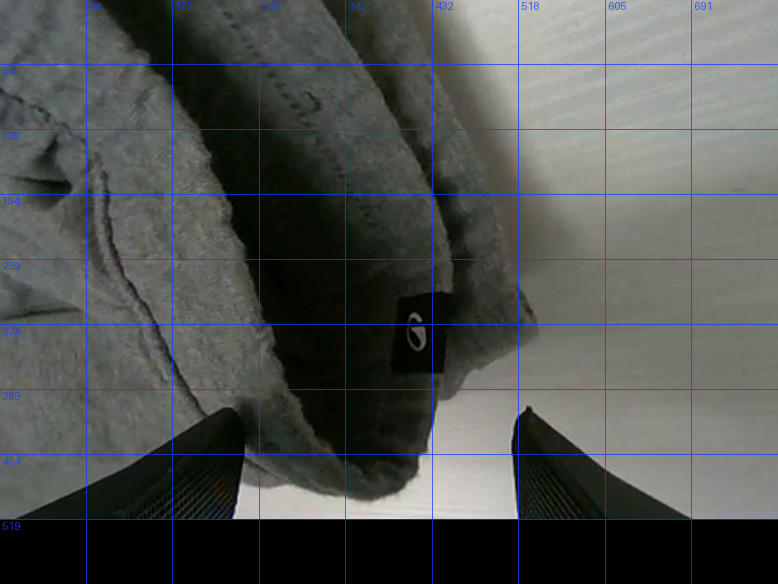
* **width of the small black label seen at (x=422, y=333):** 1.2 centimeters
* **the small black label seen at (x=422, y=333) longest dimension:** 1.8 centimeters
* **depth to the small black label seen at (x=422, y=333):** 16.2 centimeters
